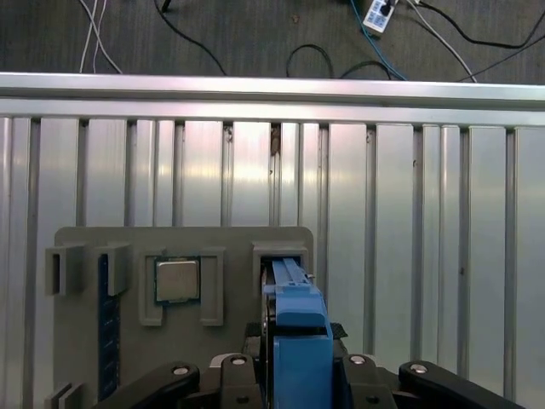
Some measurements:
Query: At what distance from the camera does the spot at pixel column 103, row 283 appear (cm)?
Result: 24.6 centimetres
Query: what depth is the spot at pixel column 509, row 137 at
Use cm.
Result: 28.9 centimetres
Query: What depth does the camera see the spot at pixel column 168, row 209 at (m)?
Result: 0.278 metres
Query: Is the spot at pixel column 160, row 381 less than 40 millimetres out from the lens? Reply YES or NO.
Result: NO
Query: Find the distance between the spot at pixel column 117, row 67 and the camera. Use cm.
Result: 113.8 centimetres
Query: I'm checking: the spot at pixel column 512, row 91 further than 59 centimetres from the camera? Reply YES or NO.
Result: NO
